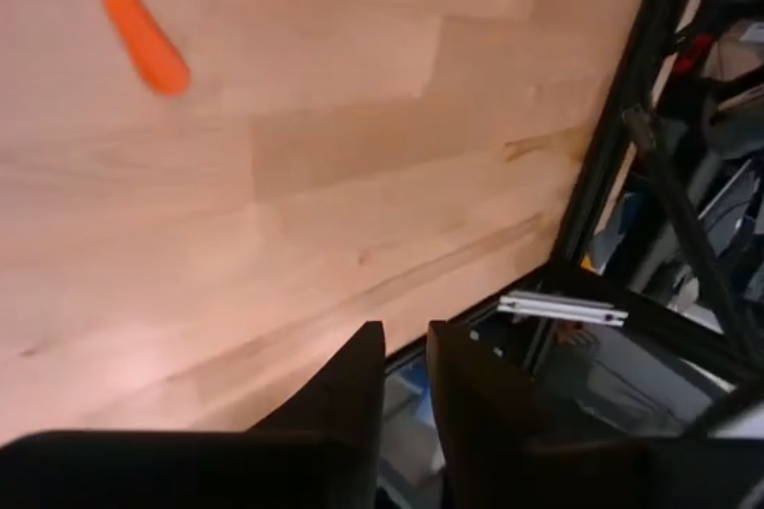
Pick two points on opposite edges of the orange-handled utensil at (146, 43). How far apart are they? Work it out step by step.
Actual size ≈ 1.6 cm
Endpoints: (128, 54), (165, 34)
Size in the image = √((165 - 128)² + (54 - 34)²) = 42 px
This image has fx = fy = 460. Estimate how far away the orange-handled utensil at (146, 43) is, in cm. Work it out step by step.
Depth = focal length · actual size / size in the image = 460 · 1.6 / 42 = 17.5 cm
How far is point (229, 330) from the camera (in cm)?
27.1
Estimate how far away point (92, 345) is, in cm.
21.5
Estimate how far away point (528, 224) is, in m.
0.50
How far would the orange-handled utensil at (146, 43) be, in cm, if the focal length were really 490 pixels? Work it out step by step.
Depth = focal length · actual size / size in the image = 490 · 1.6 / 42 = 18.7 cm
